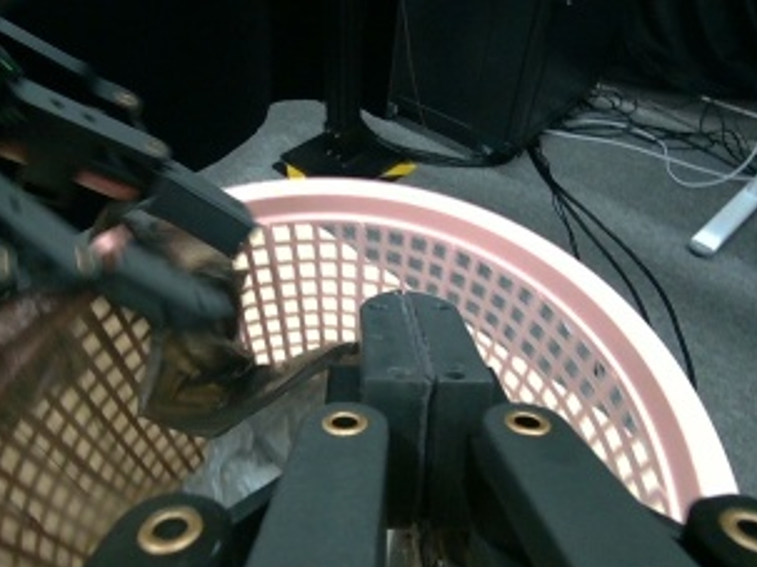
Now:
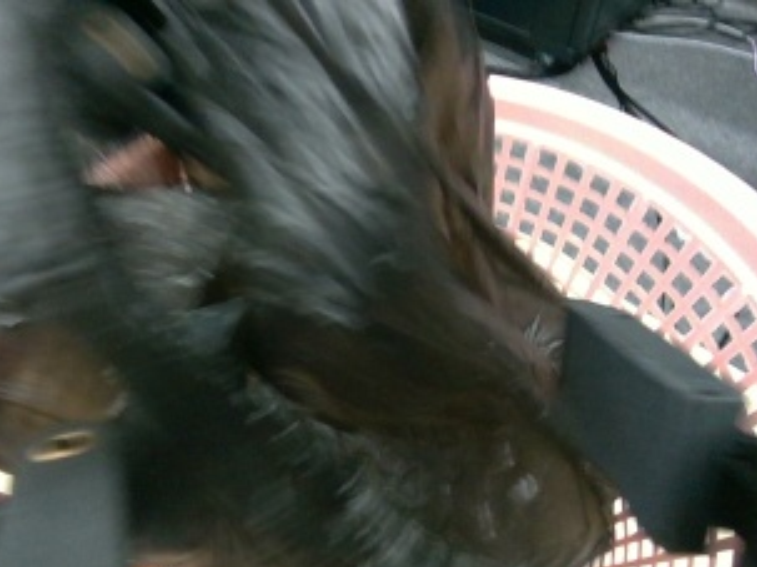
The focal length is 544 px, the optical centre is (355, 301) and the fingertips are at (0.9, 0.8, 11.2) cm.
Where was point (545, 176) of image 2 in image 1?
[461, 272]
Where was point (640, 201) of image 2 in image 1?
[536, 297]
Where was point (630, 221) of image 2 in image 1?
[530, 313]
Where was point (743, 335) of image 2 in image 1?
[616, 414]
